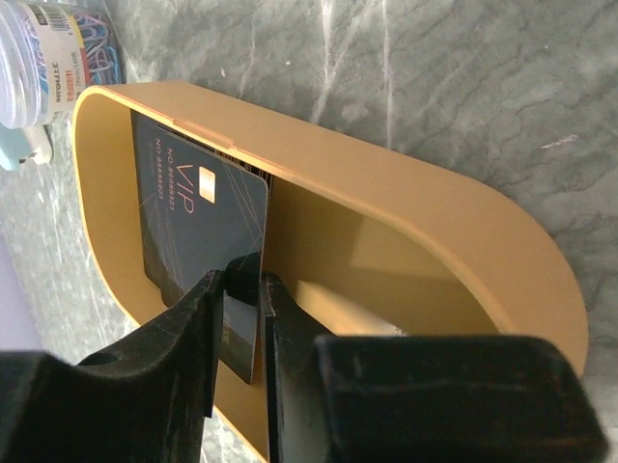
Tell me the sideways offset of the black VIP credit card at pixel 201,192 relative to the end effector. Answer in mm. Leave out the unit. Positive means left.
14
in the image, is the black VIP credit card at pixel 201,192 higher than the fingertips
yes
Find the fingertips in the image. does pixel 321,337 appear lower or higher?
lower
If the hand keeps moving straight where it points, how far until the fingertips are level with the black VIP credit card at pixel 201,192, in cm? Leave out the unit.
2.3
